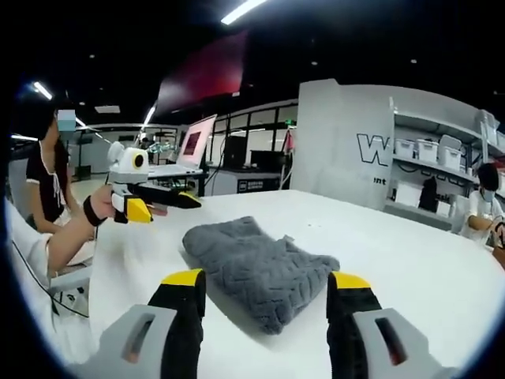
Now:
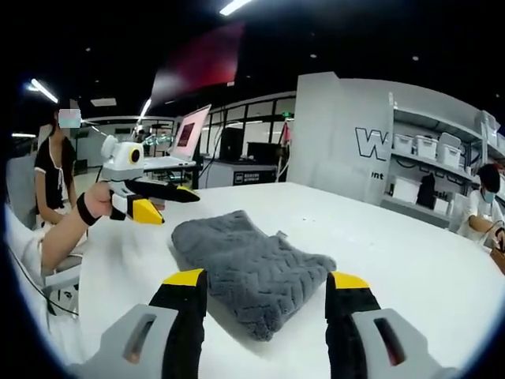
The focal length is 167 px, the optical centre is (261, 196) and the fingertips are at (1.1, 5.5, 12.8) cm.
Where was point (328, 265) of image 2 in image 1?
[333, 264]
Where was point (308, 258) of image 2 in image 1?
[313, 259]
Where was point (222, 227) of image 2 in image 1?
[233, 231]
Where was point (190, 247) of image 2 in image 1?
[204, 250]
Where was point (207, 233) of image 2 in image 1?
[218, 237]
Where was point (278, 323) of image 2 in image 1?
[288, 316]
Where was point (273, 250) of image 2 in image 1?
[281, 252]
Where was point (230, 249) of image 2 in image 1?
[242, 251]
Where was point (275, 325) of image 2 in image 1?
[286, 318]
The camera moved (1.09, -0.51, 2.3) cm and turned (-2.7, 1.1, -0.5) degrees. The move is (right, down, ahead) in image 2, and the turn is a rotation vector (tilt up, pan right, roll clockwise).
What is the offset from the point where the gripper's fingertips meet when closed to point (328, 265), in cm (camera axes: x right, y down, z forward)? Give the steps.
Same point in image 1: (333, 264)
Lens distortion: too large to triangulate
Depth by eye ≈ 26.2 cm
Right of the camera ≈ 11.8 cm
Down from the camera ≈ 12.1 cm
Offset = (right, down, depth) − fingertips = (11.8, 12.1, 26.2) − (1.1, 5.5, 12.8) = (10.7, 6.6, 13.4) cm
If I closed now, would that point be between the fingertips? no
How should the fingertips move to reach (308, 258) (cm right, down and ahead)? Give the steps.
Same point in image 1: (313, 259)
Lens distortion: small
With the camera's turn undone = (313, 259) rotated by (2.7, -1.1, 0.5) degrees = (308, 250)
Parallax in y = 250 − 258 = -8 px, too small to triangulate
Depth by eye ≈ 27.8 cm
Right of the camera ≈ 8.3 cm
Down from the camera ≈ 11.1 cm
Offset = (right, down, depth) − fingertips = (8.3, 11.1, 27.8) − (1.1, 5.5, 12.8) = (7.2, 5.6, 15.0) cm
If I closed now, would that point be between the fingertips? no
